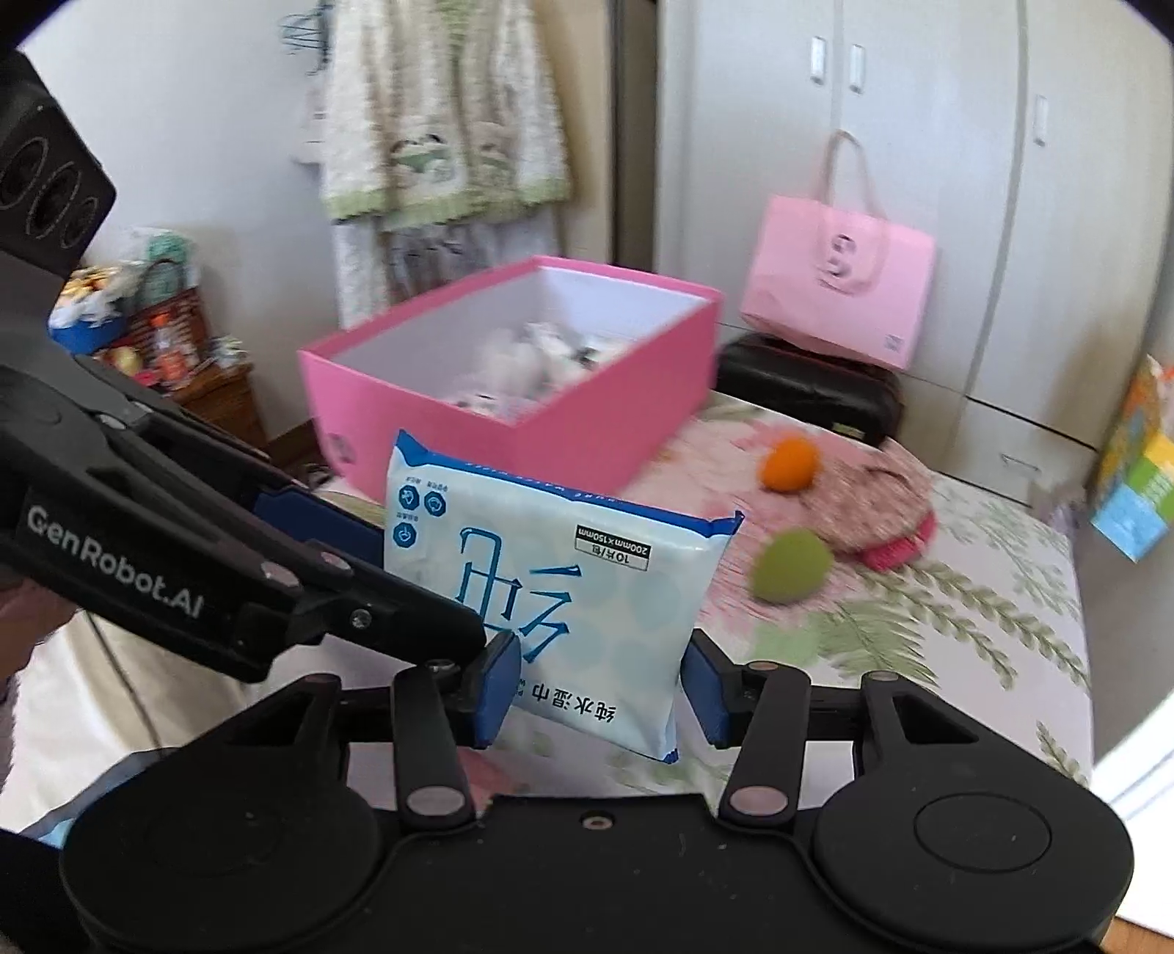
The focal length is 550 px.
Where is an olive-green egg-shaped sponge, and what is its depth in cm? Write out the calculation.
Location: (792, 568)
Endpoints: (761, 600), (820, 538)
Apparent span = √((820 - 761)² + (600 - 538)²) = 86 px
Actual span ≈ 5.1 cm
Depth = focal length · actual span / apparent span = 550 · 5.1 / 86 = 32.6 cm
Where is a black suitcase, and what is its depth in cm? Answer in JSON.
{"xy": [853, 398], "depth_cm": 83.0}
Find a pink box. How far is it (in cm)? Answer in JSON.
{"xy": [373, 398], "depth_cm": 30.6}
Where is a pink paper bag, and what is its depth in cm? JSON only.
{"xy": [837, 282], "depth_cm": 81.1}
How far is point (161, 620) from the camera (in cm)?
6.9
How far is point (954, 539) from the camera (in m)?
0.360
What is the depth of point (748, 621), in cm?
30.5
